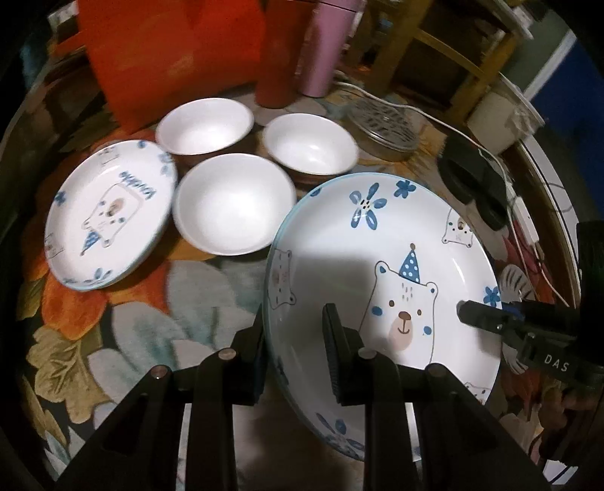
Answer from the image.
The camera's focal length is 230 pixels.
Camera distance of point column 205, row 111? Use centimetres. 24.3 cm
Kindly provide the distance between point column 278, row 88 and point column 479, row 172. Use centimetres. 40.2 cm
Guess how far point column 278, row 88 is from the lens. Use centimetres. 29.5 cm
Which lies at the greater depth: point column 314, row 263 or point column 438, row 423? Point column 314, row 263
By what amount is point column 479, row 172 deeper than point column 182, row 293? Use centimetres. 13.8 cm
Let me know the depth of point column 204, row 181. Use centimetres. 21.0 cm
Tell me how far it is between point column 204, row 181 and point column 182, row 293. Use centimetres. 11.2 cm
